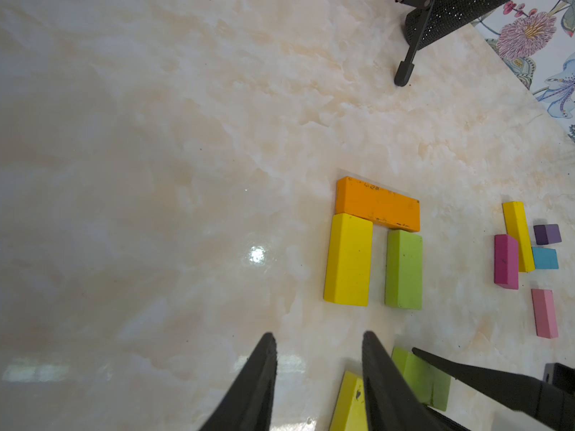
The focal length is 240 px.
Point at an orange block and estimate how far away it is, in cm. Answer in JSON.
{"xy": [377, 203], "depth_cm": 19.9}
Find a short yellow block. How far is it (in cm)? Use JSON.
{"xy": [347, 260], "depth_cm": 17.4}
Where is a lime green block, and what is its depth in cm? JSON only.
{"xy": [403, 269], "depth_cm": 20.1}
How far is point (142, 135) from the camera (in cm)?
13.3
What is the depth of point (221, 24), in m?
0.167
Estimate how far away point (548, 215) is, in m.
0.434
